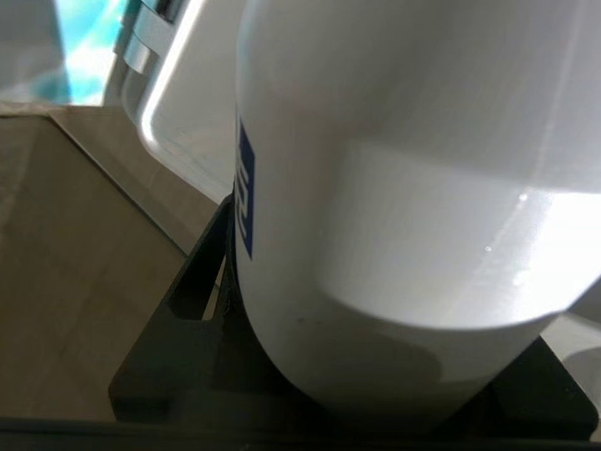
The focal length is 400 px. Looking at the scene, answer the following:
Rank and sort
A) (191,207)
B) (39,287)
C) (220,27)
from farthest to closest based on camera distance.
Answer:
(39,287)
(191,207)
(220,27)

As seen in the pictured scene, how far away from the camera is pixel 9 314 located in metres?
1.023

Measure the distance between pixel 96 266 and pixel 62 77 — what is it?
2.235 feet

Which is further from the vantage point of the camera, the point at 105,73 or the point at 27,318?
the point at 27,318

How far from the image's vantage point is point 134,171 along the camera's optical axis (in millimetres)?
736

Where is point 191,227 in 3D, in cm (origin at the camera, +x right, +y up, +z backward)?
(-19.8, -0.2, -72.4)

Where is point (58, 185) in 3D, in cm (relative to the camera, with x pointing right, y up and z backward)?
(-50.6, 8.3, -82.0)

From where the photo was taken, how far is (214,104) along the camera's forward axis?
0.265 metres

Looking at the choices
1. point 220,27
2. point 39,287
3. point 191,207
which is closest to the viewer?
point 220,27

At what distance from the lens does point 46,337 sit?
3.260ft

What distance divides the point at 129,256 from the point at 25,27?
64.3cm

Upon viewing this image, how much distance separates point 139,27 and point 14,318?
1.065 meters

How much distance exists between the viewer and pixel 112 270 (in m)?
0.836

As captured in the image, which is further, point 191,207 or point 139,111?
point 191,207

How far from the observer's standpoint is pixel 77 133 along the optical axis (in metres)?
0.763

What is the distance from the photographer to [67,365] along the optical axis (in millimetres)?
995

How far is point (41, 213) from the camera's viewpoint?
0.864m

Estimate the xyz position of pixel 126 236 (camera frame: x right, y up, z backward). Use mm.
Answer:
(-348, -21, -792)

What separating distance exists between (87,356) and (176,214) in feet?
1.638

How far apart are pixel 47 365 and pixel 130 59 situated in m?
1.053

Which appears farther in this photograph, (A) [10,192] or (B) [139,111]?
(A) [10,192]

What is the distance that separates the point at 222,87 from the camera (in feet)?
0.848

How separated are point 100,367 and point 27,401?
0.371m
